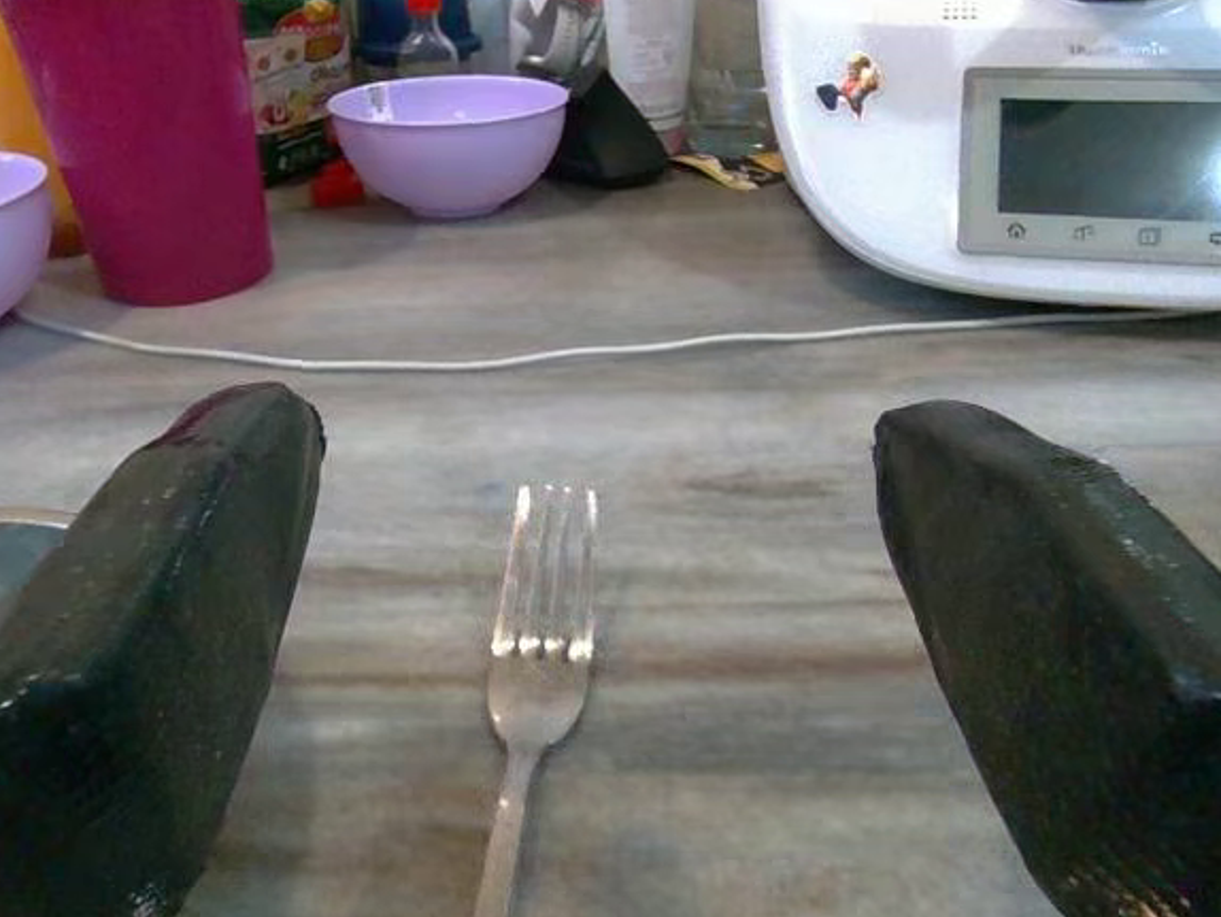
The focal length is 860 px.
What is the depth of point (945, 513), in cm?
8.6
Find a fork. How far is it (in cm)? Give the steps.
Pixel: (537, 667)
Edge pixels: (487, 699), (584, 706)
Span in the image = √((584 − 487)² + (706 − 699)²) = 97 px
True span ≈ 2.3 cm
Distance = focal length × true span / span in the image = 860 × 2.3 / 97 = 20.4 cm
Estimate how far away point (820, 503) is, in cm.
26.2
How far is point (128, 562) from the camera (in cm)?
6.2
